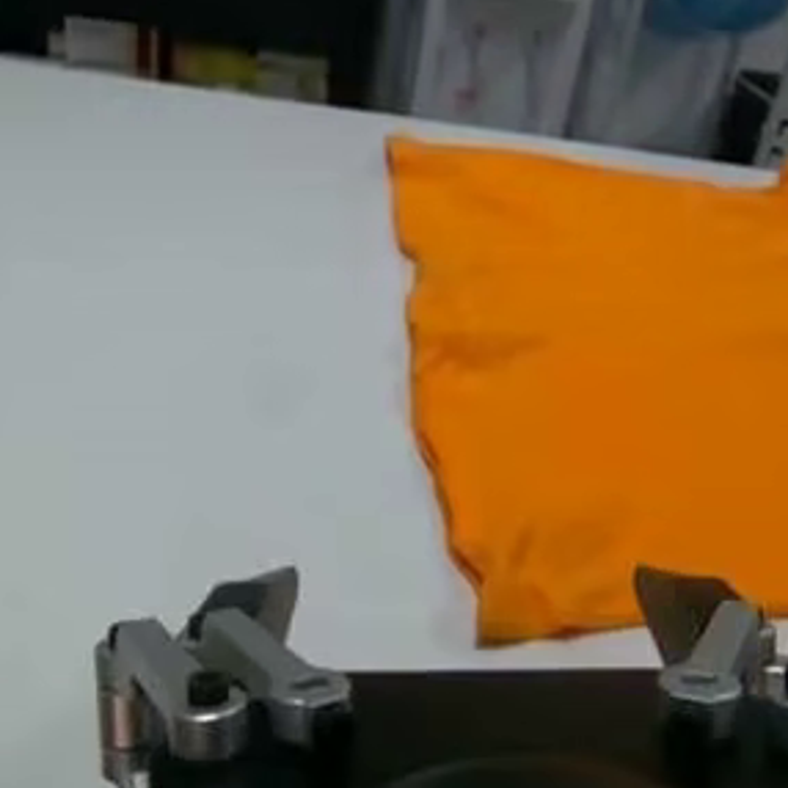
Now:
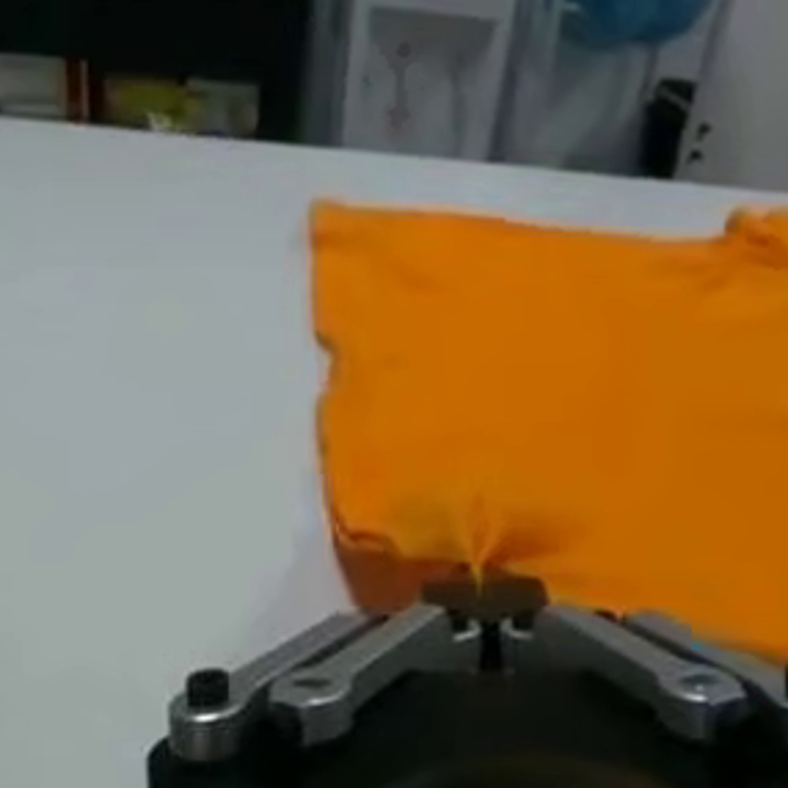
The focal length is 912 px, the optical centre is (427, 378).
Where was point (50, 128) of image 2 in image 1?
[124, 83]
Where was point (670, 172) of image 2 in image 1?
[748, 161]
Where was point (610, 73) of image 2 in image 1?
[690, 62]
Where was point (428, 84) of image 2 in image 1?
[503, 64]
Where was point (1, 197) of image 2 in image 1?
[70, 149]
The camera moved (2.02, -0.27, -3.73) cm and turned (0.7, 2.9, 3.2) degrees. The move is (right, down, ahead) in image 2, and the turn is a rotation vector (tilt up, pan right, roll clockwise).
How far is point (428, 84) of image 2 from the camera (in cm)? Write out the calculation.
In image 1: (503, 64)
Lens distortion: small
Without the rotation = (503, 64) rotated by (-0.7, -2.9, -3.2) degrees = (439, 75)
Disparity in x = 439 - 428 = 11 px
Pixels from centre = 439 - 427 = 12 px
Depth = (focal length × move right - pixels from centre × move ahead) / disparity = (912 × 2.02 - 12 × (-3.73)) / 11 = (1842.24 - (-44.76)) / 11 = 1887 / 11 = 171.5 cm
